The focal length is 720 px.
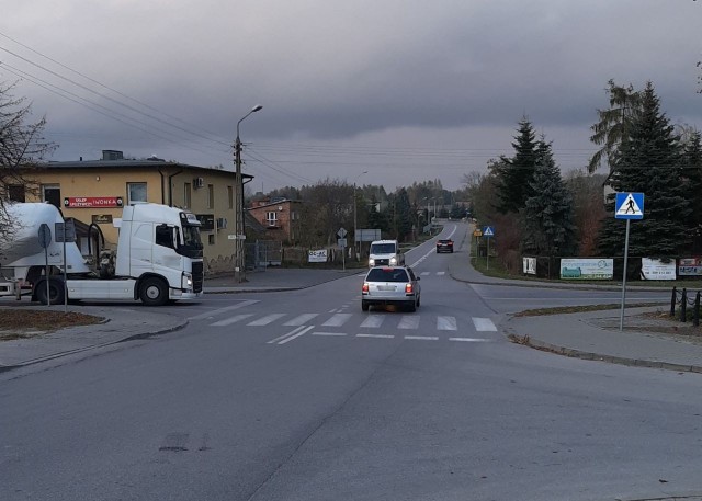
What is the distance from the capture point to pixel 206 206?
48.5 m

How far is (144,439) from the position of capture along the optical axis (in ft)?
24.2

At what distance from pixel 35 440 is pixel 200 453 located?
6.11 feet

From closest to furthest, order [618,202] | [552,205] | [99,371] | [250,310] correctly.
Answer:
[99,371] < [618,202] < [250,310] < [552,205]

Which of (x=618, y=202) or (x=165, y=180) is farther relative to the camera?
(x=165, y=180)

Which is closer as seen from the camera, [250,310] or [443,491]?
[443,491]

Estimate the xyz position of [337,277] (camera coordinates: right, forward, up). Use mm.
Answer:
(-963, 50344, -1927)

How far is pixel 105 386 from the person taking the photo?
10.5 meters

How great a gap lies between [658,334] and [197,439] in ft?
42.0

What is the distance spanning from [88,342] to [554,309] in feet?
50.0

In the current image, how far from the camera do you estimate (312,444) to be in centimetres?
723

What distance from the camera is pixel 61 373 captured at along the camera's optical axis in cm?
1182

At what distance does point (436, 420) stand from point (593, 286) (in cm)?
3307

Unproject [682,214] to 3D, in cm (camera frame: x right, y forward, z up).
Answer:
(2117, 4572, 231)

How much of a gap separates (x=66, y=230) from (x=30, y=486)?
642 inches

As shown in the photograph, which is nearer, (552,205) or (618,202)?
(618,202)

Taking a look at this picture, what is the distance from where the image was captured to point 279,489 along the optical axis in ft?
19.1

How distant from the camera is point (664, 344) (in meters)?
15.0

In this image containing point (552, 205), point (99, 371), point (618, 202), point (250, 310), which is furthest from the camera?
point (552, 205)

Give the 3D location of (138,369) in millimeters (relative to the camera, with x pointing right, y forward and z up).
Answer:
(-3592, 12125, -2023)

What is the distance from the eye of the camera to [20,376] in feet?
37.8

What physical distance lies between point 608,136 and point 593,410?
174 feet

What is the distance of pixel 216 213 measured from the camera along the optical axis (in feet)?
164
